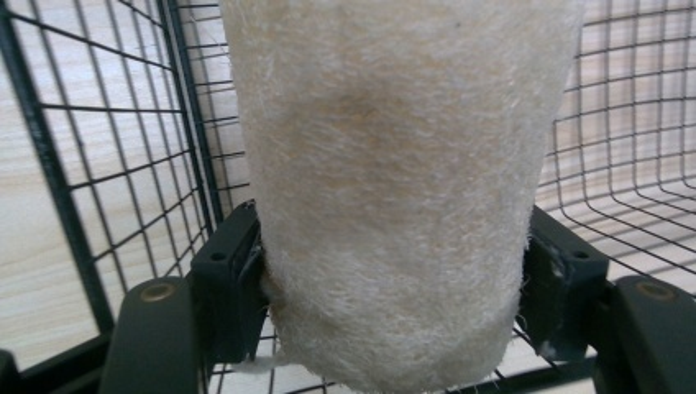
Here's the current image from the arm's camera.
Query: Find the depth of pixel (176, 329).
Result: Roughly 5.6 cm from the viewpoint.
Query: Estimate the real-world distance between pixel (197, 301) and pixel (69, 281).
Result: ~10.7 cm
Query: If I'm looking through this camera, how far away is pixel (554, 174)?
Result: 16.4 cm.
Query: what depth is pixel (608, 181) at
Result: About 17.0 cm from the camera.
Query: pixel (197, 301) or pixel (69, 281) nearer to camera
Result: Pixel (197, 301) sits closer.
